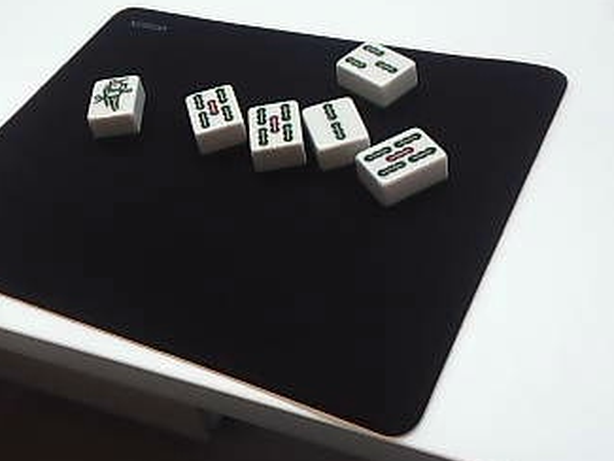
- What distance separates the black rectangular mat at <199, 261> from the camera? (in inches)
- 19.6 in
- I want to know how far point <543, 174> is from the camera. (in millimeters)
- 511 mm
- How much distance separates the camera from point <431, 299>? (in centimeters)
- 45.7 cm
